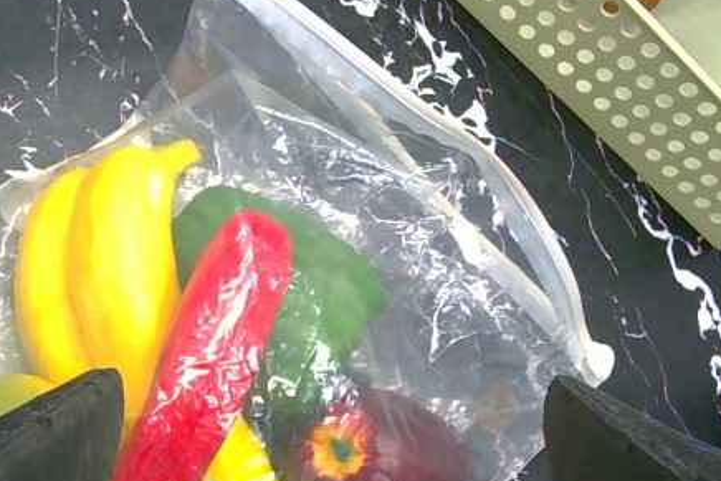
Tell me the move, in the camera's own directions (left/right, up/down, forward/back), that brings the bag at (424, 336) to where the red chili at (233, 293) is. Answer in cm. 6.8 left / 1.7 up / 6.9 back
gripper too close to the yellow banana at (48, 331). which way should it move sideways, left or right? right
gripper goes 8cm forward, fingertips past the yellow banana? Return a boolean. True
